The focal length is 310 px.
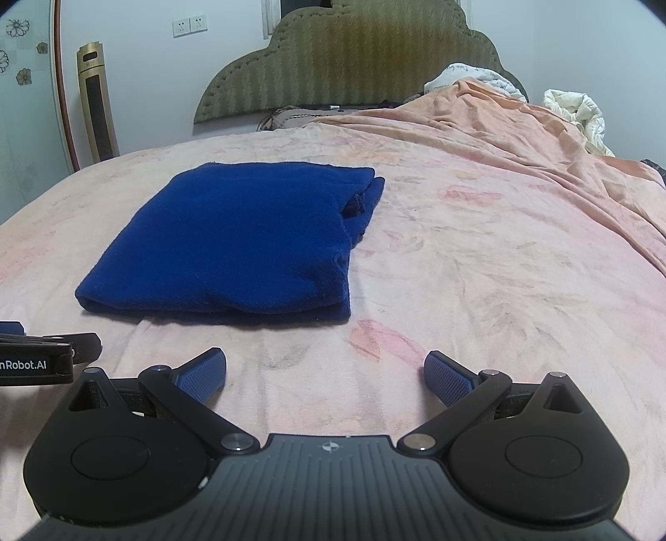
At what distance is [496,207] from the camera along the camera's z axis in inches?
11.88

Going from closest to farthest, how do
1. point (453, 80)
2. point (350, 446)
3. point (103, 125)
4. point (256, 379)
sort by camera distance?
point (350, 446), point (256, 379), point (453, 80), point (103, 125)

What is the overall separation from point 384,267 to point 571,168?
1.573ft

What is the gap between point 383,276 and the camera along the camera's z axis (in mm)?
219

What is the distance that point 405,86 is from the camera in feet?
4.663

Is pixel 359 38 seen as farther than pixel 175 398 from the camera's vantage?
Yes

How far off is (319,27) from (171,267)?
154.5 centimetres

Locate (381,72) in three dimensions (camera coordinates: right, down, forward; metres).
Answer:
(0.264, -1.084, 1.346)

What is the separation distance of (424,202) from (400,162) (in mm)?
136

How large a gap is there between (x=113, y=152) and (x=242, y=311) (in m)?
1.396

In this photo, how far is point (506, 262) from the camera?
0.737 ft

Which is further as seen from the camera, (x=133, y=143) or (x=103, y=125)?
(x=133, y=143)

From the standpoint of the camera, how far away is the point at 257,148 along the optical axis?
1.789 ft

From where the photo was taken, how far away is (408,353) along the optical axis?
163 millimetres

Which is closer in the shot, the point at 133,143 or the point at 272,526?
the point at 272,526

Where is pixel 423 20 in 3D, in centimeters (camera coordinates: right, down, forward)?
(50.7, -141.5, 119.1)

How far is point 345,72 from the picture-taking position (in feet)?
4.312

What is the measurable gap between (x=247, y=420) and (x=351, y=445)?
92 mm

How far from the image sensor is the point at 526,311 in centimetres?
17.9

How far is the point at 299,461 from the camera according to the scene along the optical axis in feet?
0.173

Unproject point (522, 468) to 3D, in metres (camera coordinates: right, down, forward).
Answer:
(0.037, 0.036, 0.043)

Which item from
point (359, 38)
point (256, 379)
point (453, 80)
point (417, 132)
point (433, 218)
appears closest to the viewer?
point (256, 379)
